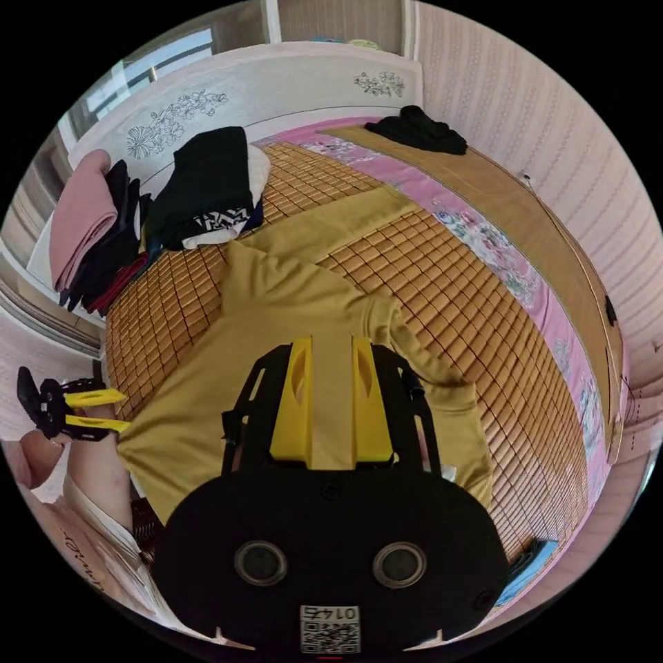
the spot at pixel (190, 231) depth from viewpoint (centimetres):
27.1
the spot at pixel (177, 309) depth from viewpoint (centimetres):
28.9
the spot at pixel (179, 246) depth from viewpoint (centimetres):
31.0
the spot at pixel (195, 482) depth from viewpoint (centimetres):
19.6
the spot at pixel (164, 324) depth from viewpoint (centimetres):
28.2
